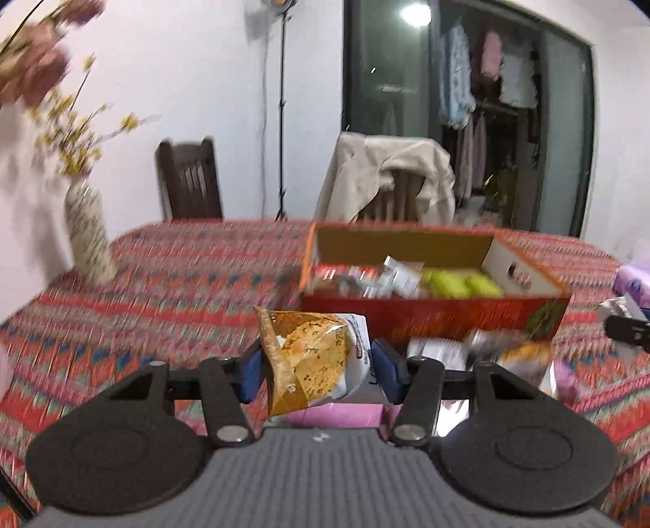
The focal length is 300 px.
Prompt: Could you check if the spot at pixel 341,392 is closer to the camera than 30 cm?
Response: Yes.

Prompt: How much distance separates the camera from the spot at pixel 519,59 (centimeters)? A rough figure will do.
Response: 201 cm.

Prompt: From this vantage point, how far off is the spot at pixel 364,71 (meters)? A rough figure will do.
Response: 1.73 m.

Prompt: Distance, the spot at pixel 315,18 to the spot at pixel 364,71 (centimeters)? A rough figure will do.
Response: 51 cm.

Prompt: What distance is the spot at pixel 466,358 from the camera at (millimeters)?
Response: 253 mm.

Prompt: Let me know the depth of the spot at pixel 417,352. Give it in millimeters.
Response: 264 mm.

